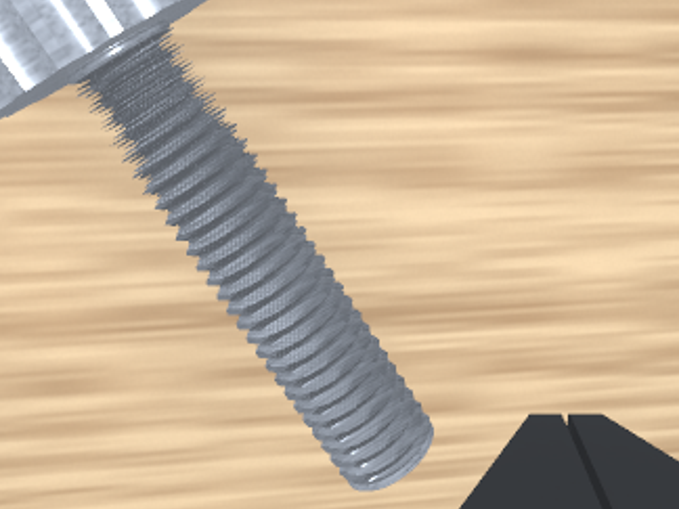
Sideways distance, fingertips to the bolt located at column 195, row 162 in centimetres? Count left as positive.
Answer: +5.5
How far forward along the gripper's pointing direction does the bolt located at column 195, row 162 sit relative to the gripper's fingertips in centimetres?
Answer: 4.0
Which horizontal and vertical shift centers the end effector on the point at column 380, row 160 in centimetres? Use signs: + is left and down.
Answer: (+2.6, -0.4)
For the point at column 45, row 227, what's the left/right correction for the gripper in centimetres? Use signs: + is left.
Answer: +9.2
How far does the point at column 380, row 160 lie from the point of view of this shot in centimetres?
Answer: 17.1
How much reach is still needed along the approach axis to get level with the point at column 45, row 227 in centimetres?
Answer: 5.8
